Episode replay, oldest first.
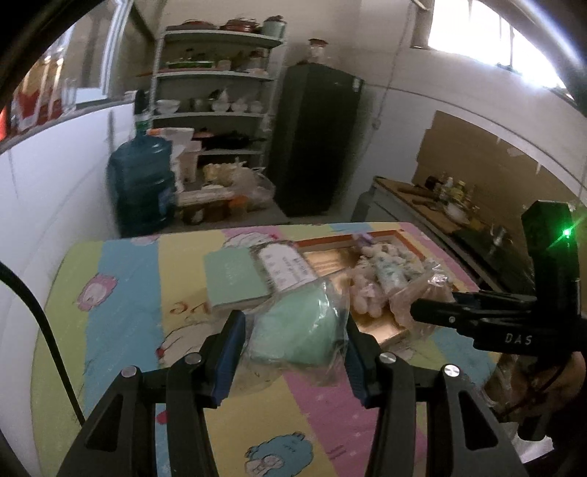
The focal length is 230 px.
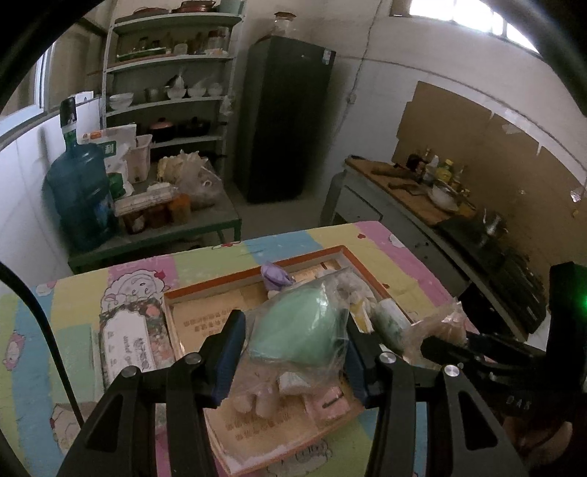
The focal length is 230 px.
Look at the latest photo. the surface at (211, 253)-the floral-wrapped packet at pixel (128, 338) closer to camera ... floral-wrapped packet at pixel (128, 338)
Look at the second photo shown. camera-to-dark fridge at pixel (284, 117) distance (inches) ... 59
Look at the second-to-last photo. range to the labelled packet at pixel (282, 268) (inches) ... 12
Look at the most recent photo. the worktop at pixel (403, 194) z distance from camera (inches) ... 35
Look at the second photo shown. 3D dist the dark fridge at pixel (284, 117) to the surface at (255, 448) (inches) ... 72
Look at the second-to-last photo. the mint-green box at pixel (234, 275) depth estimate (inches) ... 10
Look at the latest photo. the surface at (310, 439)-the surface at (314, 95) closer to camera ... surface at (310, 439)
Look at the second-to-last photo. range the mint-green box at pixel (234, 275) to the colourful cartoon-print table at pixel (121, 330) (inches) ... 7
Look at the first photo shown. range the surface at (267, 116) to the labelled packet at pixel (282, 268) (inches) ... 69
